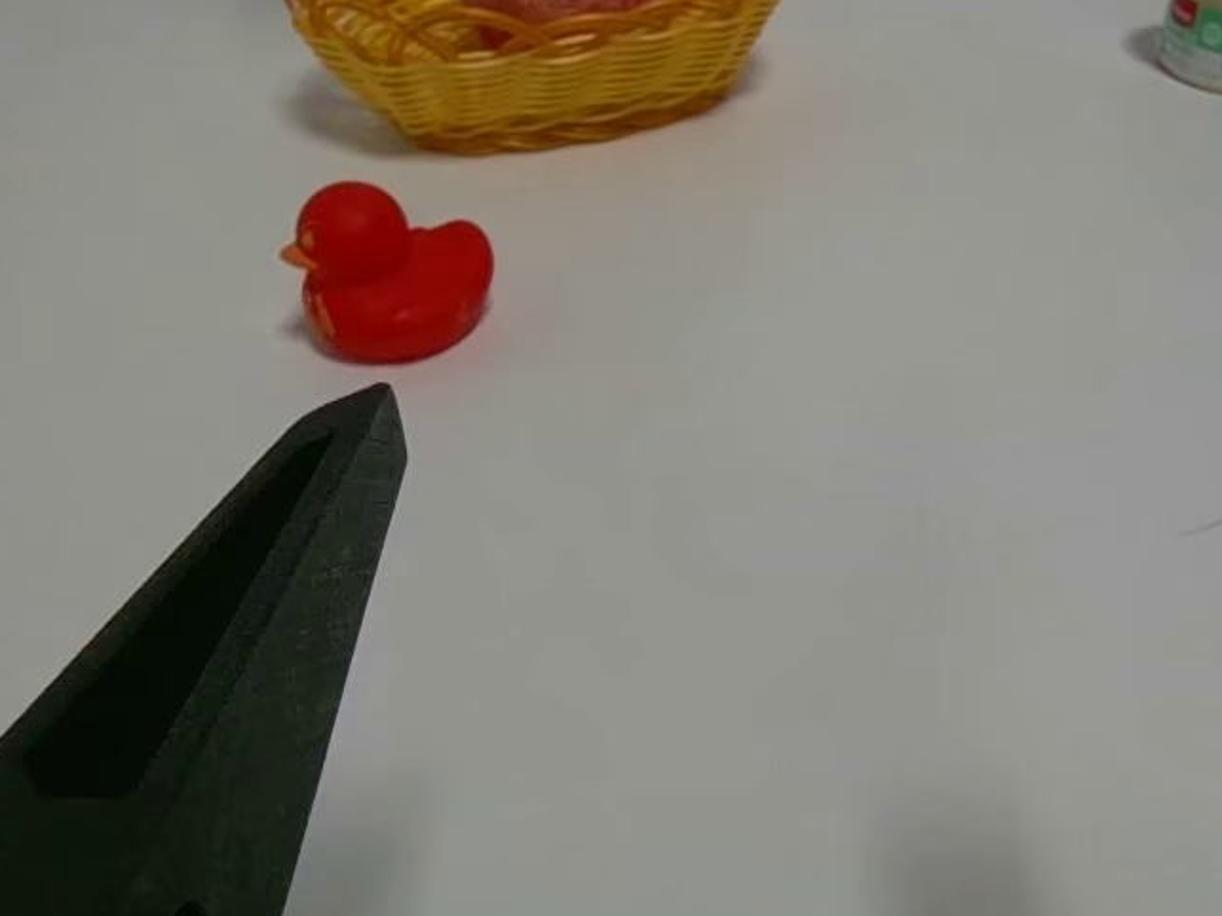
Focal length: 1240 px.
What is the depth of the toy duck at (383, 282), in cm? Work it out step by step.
Actual size ≈ 5.0 cm
Edges: (288, 246), (480, 319)
Size in the image = √((480 - 288)² + (319 - 246)²) = 205 px
Distance from the camera = focal length · actual size / size in the image = 1240 · 5.0 / 205 = 30.2 cm
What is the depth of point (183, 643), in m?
0.087
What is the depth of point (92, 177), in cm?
40.5
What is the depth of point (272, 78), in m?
0.467
